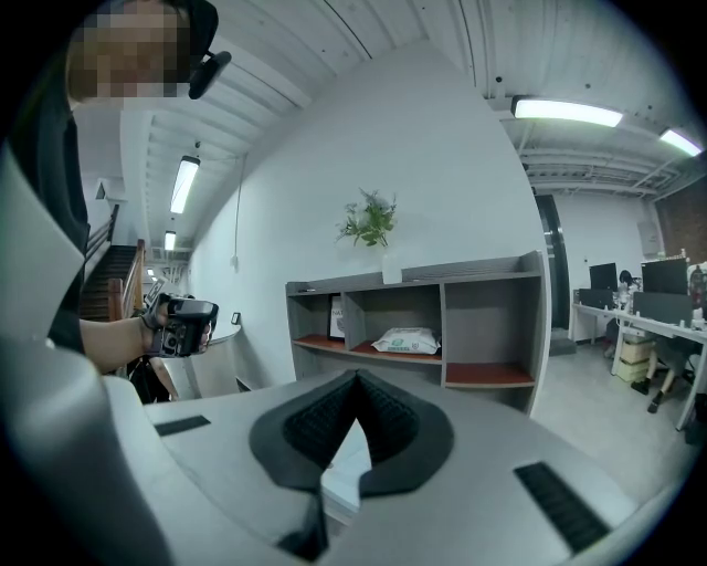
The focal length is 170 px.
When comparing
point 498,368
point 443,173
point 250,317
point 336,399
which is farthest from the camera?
point 250,317

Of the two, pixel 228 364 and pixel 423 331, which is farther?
pixel 228 364

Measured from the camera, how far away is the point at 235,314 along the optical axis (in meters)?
1.24

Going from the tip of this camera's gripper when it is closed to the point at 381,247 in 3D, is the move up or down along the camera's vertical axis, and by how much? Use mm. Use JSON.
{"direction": "up", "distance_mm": 197}

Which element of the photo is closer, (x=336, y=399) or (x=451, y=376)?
(x=336, y=399)

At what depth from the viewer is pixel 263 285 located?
1014 mm

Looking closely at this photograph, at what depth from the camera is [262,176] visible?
1075 mm

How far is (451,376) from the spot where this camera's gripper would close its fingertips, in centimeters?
46.2

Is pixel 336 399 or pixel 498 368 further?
pixel 498 368

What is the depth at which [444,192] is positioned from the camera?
48.8 centimetres

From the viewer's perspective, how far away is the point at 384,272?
1.750 feet

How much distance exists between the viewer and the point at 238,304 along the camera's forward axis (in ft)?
4.06

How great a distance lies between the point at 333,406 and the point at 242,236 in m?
1.53

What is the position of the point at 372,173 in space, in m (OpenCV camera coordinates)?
(0.071, -0.471, 0.618)

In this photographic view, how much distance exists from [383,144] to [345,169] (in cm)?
20.9

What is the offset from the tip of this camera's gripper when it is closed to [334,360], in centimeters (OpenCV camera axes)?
(-9.6, 30.5, 64.1)

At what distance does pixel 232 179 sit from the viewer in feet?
4.76

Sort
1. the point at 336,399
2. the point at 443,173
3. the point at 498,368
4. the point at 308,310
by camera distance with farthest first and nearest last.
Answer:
the point at 308,310 → the point at 443,173 → the point at 498,368 → the point at 336,399

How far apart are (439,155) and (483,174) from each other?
0.17 metres

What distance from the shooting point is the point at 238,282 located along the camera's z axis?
1.23m

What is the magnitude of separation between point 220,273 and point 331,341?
1.60 metres

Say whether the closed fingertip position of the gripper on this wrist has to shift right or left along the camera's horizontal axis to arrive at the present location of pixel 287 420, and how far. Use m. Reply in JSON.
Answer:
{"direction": "left", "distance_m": 0.020}

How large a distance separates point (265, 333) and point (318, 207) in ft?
2.81

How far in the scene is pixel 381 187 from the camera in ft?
1.97

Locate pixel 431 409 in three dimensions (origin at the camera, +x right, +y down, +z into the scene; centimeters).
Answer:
(3.3, 5.4, 5.9)

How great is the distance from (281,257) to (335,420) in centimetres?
96.5

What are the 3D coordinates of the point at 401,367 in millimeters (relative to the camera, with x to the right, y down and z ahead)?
(173, 311, 583)
